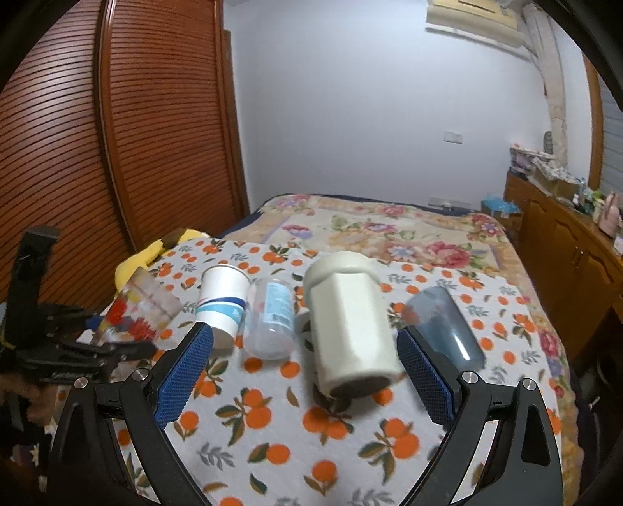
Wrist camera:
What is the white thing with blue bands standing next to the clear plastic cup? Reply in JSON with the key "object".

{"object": "paper cup"}

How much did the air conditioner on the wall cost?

I can't tell its price from the photo.

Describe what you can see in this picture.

Several cups and a cream-coloured container sit on a cloth printed with oranges in a bedroom, with a flowery bedspread and wooden cabinets behind them and black gripper jaws in front.

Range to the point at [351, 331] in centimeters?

roughly 18.7 cm

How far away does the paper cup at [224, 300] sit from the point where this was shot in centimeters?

roughly 25.3 cm

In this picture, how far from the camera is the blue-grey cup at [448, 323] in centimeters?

roughly 19.4 cm

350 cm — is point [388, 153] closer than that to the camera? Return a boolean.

true

